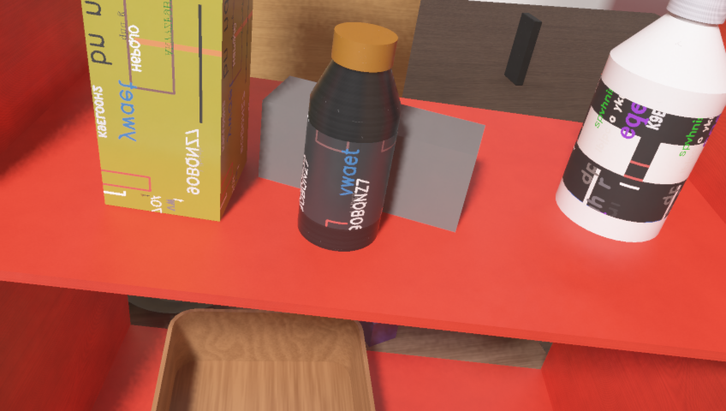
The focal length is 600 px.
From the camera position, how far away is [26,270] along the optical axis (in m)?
0.281

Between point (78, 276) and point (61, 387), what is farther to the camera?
point (61, 387)

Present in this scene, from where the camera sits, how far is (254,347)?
62.7 cm

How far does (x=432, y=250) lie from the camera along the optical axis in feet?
1.108

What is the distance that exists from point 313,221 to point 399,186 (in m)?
0.059

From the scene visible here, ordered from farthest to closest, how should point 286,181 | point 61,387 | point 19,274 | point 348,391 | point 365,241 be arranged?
point 348,391
point 61,387
point 286,181
point 365,241
point 19,274

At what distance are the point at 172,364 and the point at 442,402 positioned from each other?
27.7cm

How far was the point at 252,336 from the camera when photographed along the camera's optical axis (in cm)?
61.7

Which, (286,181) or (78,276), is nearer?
(78,276)

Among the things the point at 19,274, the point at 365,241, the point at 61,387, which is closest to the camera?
the point at 19,274

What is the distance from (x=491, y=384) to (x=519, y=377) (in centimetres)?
3.7

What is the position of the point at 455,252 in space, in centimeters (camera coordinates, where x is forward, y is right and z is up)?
(33.9, 5.2, -2.6)

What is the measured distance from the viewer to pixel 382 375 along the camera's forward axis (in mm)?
651

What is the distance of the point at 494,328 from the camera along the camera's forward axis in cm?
29.5

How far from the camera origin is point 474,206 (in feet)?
1.252

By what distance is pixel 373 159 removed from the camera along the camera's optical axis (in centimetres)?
29.6

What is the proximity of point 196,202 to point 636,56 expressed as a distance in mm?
253

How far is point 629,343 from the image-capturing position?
300 millimetres

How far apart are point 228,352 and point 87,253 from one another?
0.355 metres

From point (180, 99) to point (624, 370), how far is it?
1.400 ft

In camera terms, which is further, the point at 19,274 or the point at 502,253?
the point at 502,253

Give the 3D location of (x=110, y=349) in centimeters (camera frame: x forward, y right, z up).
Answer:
(60.3, -25.2, -14.4)

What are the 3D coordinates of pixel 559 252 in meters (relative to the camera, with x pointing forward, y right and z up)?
(0.354, 0.115, -0.027)
